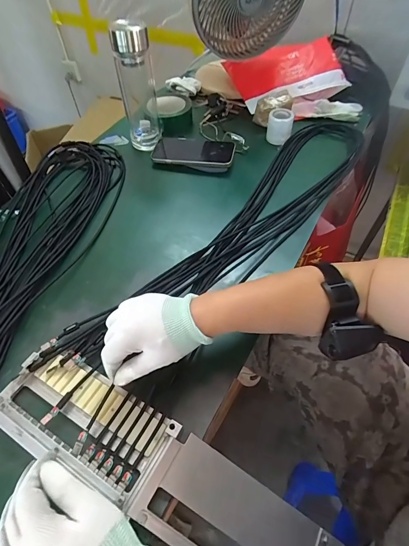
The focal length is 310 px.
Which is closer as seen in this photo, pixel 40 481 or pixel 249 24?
pixel 40 481

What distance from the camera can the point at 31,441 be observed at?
32.6cm

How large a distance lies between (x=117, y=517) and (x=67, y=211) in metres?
0.450

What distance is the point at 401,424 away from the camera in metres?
0.385

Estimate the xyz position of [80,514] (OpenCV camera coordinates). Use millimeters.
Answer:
(-101, 196, 255)

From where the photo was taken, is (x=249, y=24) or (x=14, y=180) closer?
(x=14, y=180)

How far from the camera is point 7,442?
0.326 m

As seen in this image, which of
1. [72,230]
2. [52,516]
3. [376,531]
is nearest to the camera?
[52,516]

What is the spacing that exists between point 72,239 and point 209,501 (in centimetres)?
41.5

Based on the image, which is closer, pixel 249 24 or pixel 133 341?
pixel 133 341

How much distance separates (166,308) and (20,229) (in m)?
0.343

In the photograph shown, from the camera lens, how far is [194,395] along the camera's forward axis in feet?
1.178

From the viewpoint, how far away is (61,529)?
0.246 meters

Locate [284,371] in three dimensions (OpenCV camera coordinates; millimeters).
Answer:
(116, 143, 452)

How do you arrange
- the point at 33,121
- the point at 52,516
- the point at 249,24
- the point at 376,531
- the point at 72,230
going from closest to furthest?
the point at 52,516, the point at 376,531, the point at 72,230, the point at 249,24, the point at 33,121

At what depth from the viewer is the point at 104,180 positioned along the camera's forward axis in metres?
0.581

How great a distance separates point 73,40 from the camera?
137.4cm

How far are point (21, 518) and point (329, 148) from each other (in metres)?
0.772

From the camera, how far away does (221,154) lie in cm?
58.8

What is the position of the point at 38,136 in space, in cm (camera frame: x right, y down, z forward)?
(-82.2, -67.5, 155.5)

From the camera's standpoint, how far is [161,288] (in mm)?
442

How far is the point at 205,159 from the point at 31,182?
0.334 meters

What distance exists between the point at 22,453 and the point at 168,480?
0.152 m
